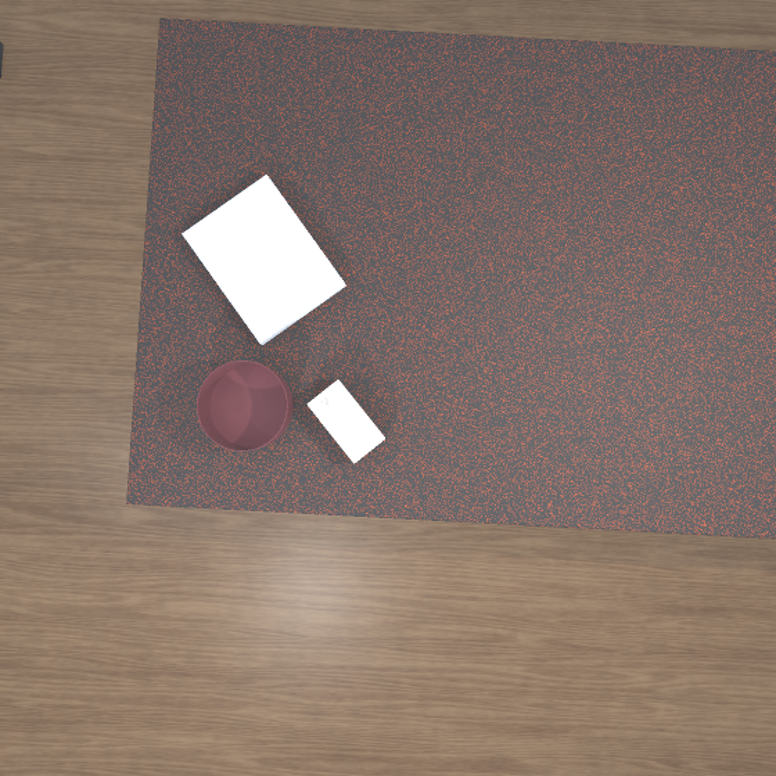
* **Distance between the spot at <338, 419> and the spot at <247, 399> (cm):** 17.8
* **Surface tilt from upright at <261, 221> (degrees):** 90
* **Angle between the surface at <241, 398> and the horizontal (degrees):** 0
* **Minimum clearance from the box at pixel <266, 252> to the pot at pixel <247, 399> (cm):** 3.6
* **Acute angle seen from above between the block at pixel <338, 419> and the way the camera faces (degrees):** 43
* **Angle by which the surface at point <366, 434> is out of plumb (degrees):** 90
